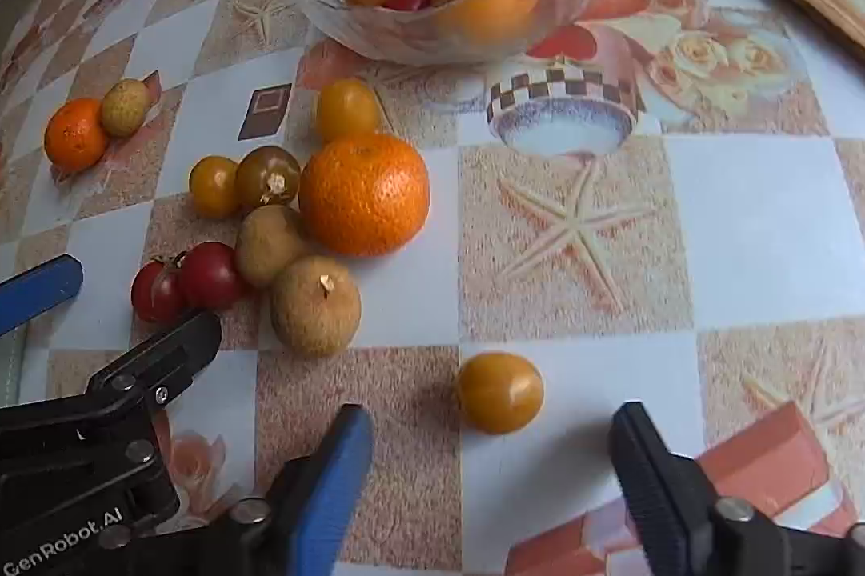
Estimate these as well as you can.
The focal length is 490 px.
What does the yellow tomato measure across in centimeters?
2.1

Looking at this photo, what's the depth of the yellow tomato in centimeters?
11.4

